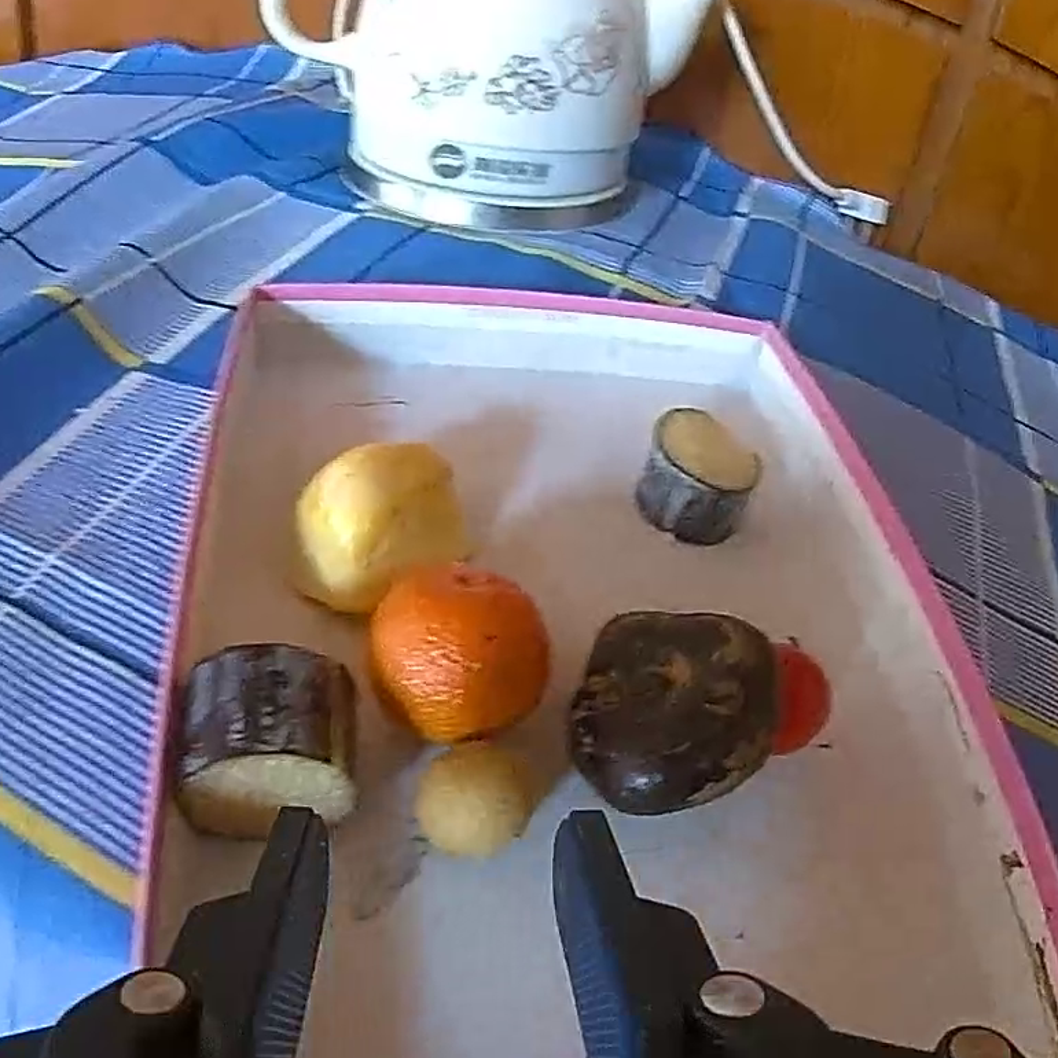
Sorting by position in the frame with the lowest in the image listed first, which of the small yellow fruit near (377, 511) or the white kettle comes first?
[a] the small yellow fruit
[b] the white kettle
[a]
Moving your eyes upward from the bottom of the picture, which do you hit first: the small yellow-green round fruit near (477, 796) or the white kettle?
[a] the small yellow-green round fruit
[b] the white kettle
[a]
